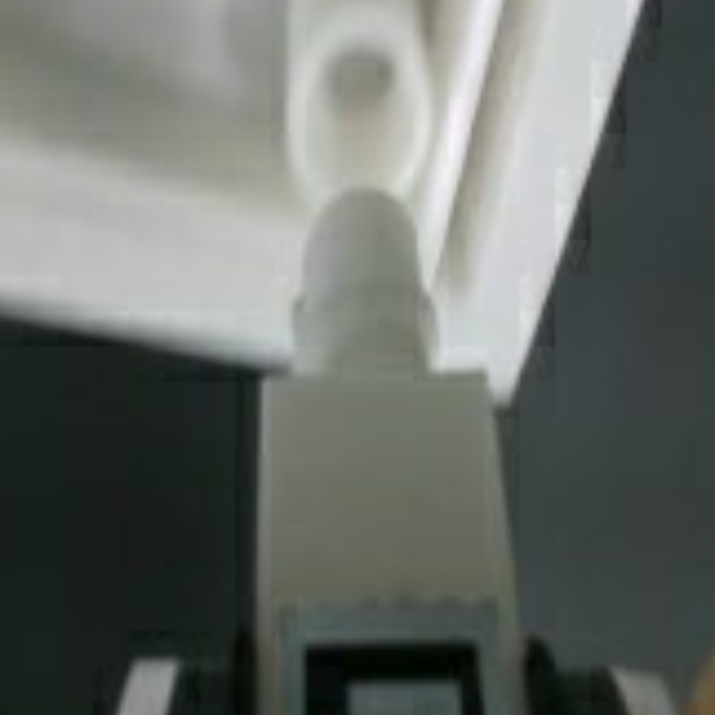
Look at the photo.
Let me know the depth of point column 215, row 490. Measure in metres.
0.239 metres.

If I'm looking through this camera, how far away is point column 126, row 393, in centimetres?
21.8 centimetres.

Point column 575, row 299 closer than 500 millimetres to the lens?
Yes.

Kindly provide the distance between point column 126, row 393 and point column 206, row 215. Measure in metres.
0.072 metres.

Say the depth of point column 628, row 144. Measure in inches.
7.8 inches.

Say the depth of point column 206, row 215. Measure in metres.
0.162 metres.

